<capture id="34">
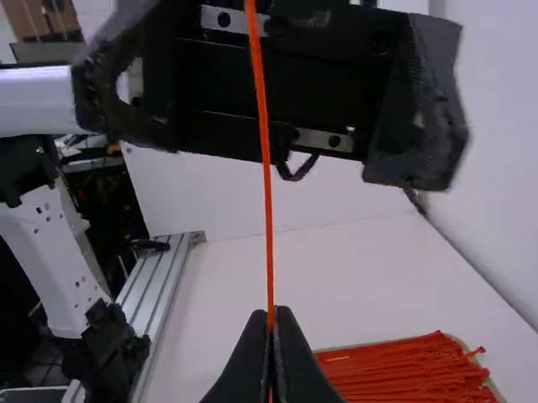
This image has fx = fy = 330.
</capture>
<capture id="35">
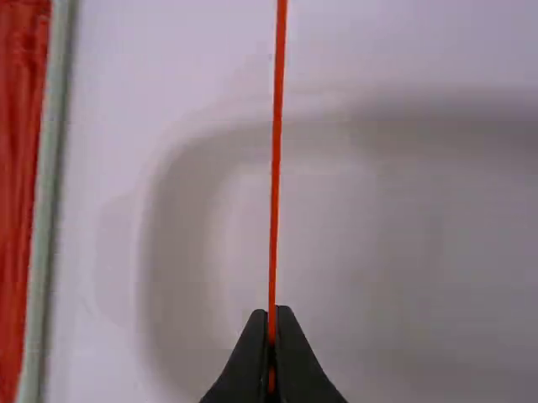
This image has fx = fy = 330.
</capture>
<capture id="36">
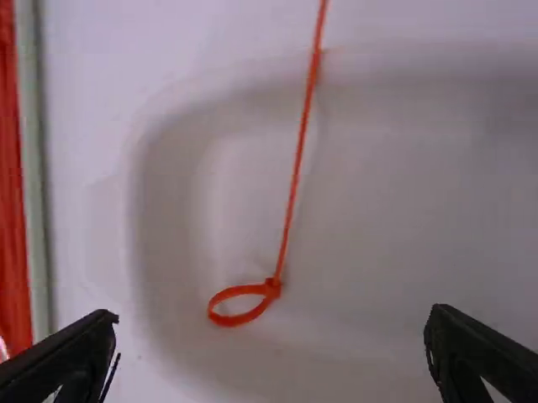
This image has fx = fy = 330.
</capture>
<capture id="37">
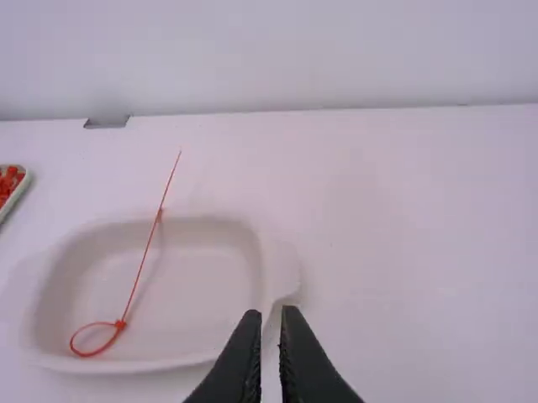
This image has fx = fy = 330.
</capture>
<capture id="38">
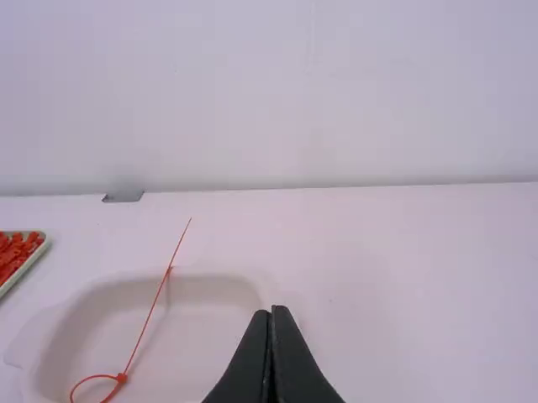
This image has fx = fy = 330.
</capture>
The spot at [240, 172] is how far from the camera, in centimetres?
59.1 cm.
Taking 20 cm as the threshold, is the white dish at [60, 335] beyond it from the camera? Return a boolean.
True
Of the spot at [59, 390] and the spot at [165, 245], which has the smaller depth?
The spot at [59, 390].
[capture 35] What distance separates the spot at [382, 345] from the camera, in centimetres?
14.7 cm.
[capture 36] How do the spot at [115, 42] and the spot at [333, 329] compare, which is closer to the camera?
The spot at [333, 329].
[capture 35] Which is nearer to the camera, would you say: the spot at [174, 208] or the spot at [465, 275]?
The spot at [465, 275].
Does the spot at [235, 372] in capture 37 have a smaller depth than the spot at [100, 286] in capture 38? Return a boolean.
True
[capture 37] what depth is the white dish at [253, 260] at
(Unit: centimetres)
30.8 cm.
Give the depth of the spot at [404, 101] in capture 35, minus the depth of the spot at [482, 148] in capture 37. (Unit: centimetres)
-30.6 cm.
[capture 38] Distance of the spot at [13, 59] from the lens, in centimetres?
49.1 cm.
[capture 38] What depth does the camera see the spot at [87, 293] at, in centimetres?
32.0 cm.
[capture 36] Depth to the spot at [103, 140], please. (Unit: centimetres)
20.9 cm.
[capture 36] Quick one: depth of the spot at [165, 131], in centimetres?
14.8 cm.
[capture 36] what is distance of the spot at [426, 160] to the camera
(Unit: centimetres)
14.3 cm.
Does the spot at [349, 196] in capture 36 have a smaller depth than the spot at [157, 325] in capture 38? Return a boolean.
True
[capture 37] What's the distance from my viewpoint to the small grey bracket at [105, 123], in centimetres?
52.6 cm.
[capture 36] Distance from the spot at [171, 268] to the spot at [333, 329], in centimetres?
8.8 cm.
